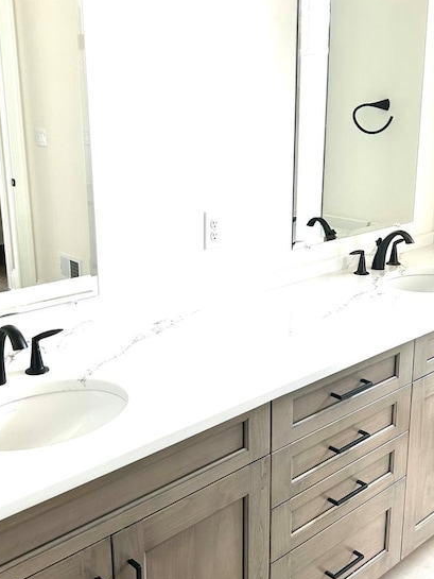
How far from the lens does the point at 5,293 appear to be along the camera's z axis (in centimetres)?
169

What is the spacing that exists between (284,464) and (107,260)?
70 centimetres

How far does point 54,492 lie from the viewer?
46.2 inches

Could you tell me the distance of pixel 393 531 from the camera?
208 centimetres

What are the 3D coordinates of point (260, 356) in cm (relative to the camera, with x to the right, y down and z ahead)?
(11, 16, 169)

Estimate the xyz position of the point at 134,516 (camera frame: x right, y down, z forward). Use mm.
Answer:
(-159, 436, 1342)

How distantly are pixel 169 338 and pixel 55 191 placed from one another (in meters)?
0.47

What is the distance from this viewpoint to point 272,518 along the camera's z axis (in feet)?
5.42

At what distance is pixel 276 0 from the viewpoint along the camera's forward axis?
207 cm

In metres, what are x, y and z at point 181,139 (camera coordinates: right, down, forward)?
(-0.10, -0.42, 1.93)

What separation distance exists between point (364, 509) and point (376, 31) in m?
1.61

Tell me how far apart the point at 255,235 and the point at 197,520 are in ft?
3.26

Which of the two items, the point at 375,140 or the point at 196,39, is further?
the point at 375,140

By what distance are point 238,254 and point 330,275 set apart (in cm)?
44

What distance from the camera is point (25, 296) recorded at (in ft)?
5.65

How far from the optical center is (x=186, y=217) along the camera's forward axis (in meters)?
2.00

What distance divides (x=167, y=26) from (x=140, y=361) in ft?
2.91

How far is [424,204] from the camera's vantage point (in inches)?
113

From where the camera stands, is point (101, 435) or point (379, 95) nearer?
point (101, 435)

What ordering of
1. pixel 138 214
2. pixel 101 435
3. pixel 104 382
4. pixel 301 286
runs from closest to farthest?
1. pixel 101 435
2. pixel 104 382
3. pixel 138 214
4. pixel 301 286

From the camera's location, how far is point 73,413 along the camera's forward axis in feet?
5.16

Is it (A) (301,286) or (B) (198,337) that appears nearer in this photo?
(B) (198,337)

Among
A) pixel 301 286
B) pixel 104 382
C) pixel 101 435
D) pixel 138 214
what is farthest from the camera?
pixel 301 286
